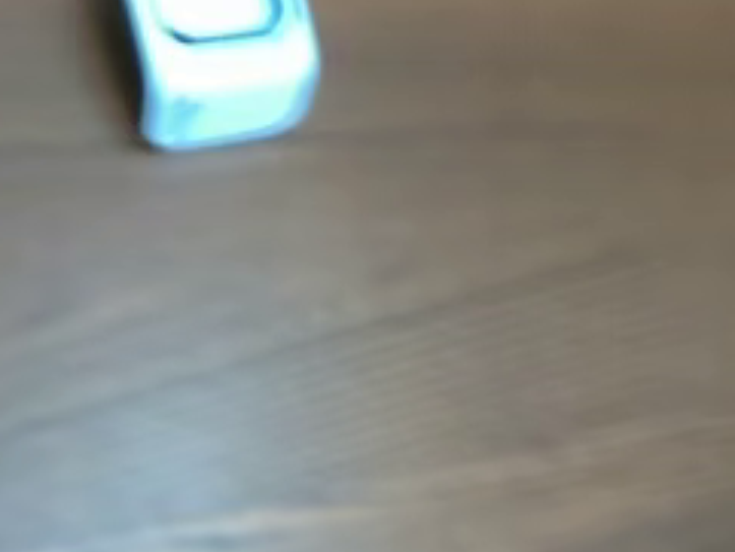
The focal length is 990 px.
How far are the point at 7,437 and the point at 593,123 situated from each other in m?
0.422

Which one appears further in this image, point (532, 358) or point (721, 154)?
point (721, 154)

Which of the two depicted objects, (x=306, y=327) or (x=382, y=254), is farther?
(x=382, y=254)

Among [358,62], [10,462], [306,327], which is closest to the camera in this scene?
[10,462]

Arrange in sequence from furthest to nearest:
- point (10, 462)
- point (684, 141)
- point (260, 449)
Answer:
point (684, 141), point (260, 449), point (10, 462)

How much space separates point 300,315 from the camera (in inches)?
21.31

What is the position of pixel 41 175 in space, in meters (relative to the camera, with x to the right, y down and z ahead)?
(-0.165, -0.052, 0.526)

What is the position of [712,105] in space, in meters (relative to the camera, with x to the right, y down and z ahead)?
(0.262, -0.130, 0.730)

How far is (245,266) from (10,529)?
0.569 ft

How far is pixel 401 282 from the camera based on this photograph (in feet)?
1.872

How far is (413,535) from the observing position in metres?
0.510

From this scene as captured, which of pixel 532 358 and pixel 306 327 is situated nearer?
pixel 306 327

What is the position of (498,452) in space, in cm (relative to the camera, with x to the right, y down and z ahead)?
(7.4, 9.8, 54.6)

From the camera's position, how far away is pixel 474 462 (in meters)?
0.539

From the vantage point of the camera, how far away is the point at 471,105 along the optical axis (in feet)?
2.120

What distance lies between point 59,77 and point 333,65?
0.531ft

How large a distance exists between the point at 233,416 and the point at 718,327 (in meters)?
0.329

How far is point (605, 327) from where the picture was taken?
60.7cm

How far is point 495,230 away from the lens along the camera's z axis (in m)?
0.610

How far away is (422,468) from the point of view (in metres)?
0.527

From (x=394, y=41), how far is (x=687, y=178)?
0.230 meters

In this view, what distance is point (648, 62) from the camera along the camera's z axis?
0.725 meters

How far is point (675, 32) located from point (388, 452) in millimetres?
429
